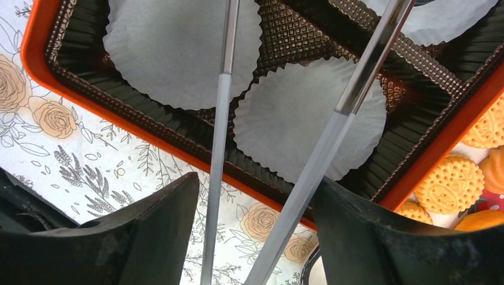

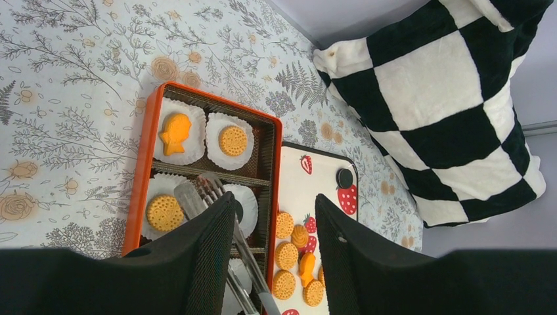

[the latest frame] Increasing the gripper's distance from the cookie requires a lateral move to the right.
